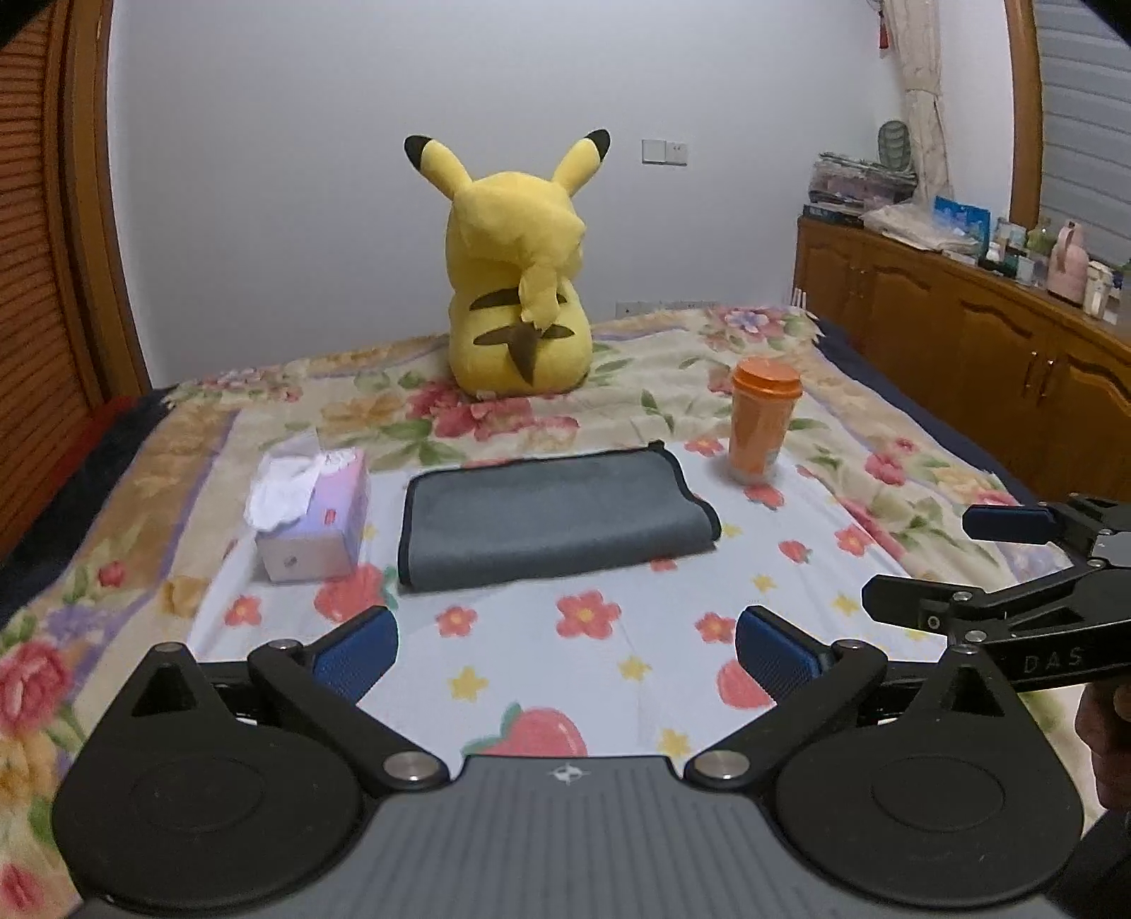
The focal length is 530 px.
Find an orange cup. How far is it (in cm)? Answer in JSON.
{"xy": [768, 387], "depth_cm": 51.6}
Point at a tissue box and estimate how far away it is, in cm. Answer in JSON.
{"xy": [316, 547], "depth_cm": 42.5}
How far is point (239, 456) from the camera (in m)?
0.655
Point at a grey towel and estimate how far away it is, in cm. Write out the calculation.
Location: (567, 514)
Endpoints: (401, 536), (695, 497)
Span in pixels = √((695 − 401)² + (536 − 497)²) = 297 px
Actual span ≈ 29.2 cm
Distance from the camera = focal length × actual span ÷ span in pixels = 530 × 29.2 ÷ 297 = 52.1 cm
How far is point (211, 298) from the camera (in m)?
1.405
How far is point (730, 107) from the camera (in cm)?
144.1
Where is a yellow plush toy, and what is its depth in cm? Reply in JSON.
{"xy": [520, 326], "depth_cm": 72.8}
